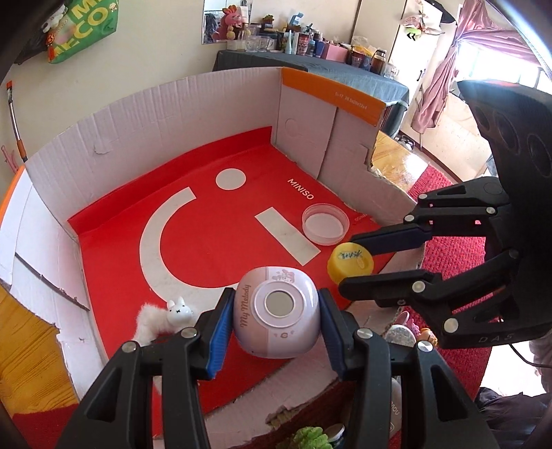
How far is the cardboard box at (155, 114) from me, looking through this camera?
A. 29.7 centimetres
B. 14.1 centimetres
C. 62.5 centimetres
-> B
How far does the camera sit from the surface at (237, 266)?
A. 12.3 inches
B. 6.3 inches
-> B
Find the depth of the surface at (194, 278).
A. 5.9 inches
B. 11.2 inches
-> A
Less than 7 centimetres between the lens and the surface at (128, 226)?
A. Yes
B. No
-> B
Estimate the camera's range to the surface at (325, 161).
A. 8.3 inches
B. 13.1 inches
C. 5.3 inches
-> A
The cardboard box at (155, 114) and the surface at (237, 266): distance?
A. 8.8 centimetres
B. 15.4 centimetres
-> B
